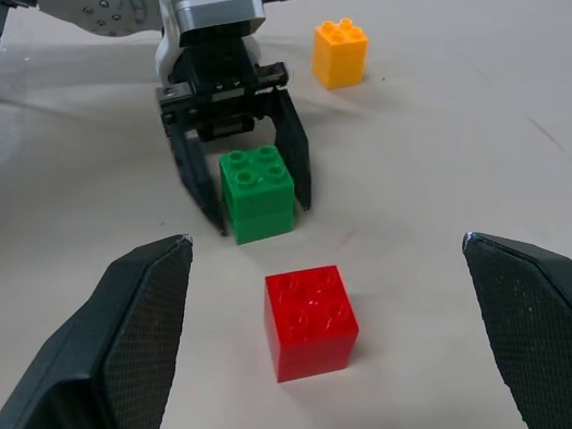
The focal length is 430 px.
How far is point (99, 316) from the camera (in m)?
0.06
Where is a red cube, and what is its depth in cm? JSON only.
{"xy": [313, 321], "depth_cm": 16.8}
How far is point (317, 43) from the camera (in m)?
0.33
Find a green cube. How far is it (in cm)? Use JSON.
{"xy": [257, 194], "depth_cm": 21.7}
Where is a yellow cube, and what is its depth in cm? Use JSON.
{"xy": [339, 52], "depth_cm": 32.0}
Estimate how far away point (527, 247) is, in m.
0.08
